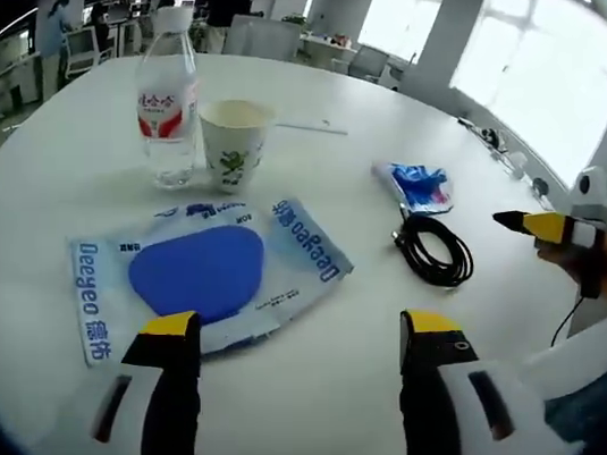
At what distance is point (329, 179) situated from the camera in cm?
30.2

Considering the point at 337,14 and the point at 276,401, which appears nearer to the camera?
the point at 276,401

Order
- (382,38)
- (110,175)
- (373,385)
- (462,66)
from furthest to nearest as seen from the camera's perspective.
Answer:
(382,38), (462,66), (110,175), (373,385)

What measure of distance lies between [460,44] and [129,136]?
3.05m

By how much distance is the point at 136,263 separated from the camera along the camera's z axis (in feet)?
0.48

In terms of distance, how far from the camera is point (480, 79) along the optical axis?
1.59 m

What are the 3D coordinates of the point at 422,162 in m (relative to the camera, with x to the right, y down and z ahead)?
(0.249, -0.130, 0.440)

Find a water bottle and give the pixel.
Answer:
(168, 99)

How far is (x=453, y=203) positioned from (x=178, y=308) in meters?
0.43

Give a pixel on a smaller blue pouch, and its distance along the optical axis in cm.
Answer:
(420, 186), 32.6 cm

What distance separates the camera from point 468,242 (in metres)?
0.30

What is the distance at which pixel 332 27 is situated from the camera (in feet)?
12.89

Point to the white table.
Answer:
(32, 156)

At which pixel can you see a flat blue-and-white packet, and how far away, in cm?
[208, 275], 16.3 cm

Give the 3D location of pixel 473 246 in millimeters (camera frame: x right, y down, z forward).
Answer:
(262, 35, 300)

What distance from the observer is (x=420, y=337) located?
75 mm

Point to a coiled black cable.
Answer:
[435,249]

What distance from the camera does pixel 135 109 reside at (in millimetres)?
306

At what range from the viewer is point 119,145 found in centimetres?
23.8

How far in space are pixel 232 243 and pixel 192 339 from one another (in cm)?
10.7

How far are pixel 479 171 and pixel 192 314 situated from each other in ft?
2.52

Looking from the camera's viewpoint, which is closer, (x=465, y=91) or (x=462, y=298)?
(x=462, y=298)

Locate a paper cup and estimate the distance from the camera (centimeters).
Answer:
(234, 142), 18.7 centimeters
